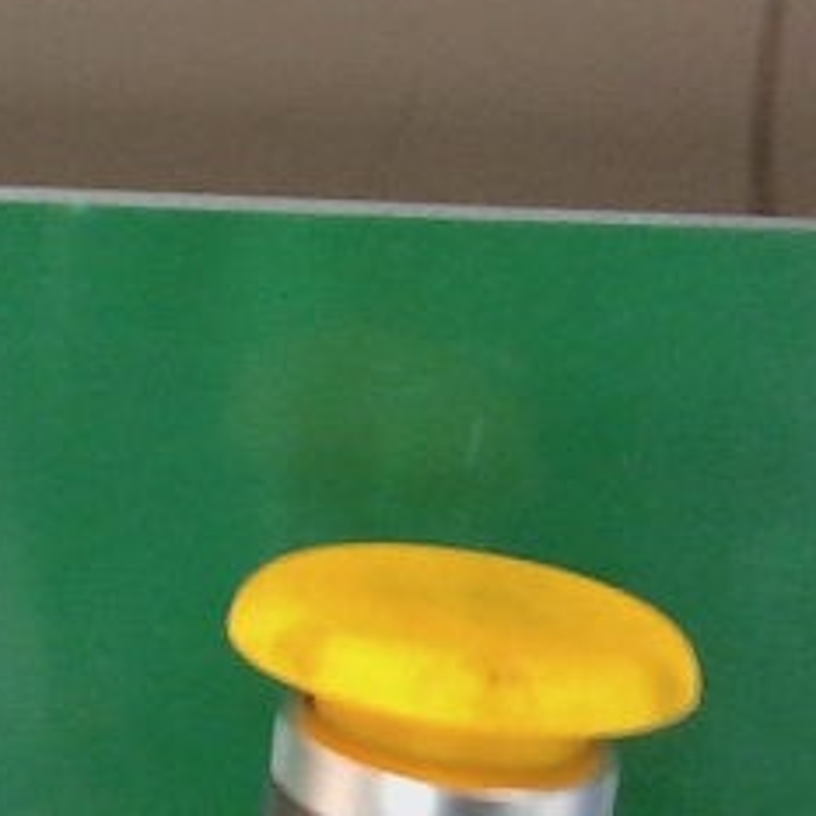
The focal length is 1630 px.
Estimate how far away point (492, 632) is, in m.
0.146
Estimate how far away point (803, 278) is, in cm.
17.1
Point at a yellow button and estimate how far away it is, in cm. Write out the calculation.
Pixel: (464, 670)
Edges: (230, 626), (692, 710)
Span in pixels = sqrt((692 - 230)**2 + (710 - 626)**2) = 470 px
Physical span ~ 4.2 cm
Depth = focal length * physical span / span in pixels = 1630 * 4.2 / 470 = 14.6 cm
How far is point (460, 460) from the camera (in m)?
0.173
